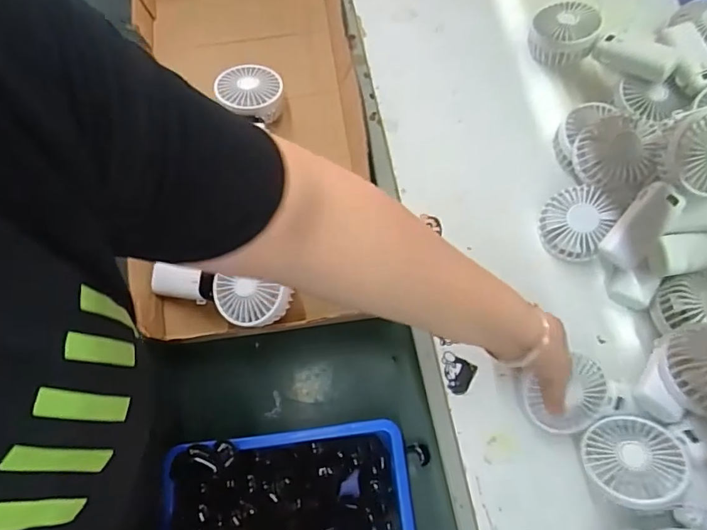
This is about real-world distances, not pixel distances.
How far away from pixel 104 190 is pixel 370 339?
0.419 m

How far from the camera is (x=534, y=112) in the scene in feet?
2.386

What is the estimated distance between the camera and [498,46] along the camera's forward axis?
2.268 ft

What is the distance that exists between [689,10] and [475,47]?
281 millimetres

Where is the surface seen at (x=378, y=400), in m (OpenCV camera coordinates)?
(0.029, 0.162, 0.576)

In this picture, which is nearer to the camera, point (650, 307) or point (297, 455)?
point (297, 455)

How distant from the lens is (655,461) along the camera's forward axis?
1.494ft

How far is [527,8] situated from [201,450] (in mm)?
758

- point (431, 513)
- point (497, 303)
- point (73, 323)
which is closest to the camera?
point (73, 323)

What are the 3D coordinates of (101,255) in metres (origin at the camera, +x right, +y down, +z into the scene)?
(-0.117, -0.004, 0.223)

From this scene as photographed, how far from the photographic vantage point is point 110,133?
0.688ft

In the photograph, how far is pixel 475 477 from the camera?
0.519 meters

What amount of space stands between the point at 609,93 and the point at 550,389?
0.438m

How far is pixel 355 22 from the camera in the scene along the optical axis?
713mm

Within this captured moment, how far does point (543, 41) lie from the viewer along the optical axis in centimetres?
66.0

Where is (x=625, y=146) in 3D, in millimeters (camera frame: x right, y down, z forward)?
(303, -132, 558)

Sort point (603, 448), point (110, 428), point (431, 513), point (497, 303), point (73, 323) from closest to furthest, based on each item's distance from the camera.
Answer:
point (73, 323) → point (110, 428) → point (497, 303) → point (603, 448) → point (431, 513)

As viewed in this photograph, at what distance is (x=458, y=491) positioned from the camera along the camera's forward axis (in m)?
0.540

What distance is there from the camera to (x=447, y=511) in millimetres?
538

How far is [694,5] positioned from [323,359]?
0.677 metres

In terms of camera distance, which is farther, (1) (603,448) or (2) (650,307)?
(2) (650,307)

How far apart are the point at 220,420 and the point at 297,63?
19.59 inches

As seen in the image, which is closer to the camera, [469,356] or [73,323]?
[73,323]
